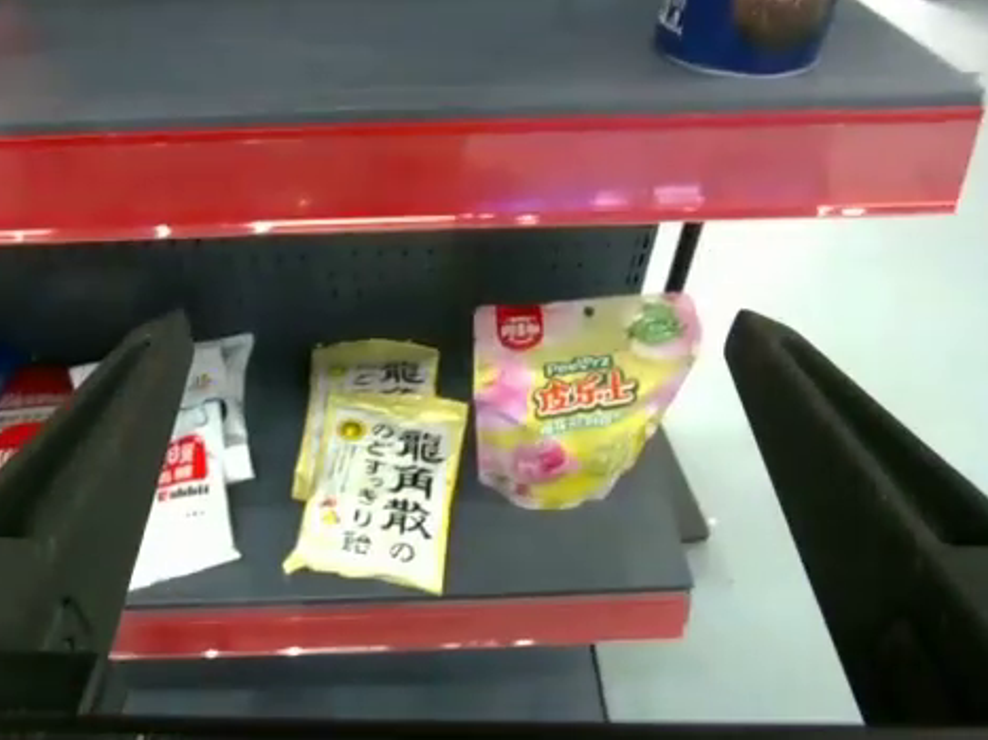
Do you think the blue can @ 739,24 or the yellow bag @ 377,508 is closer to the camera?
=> the blue can
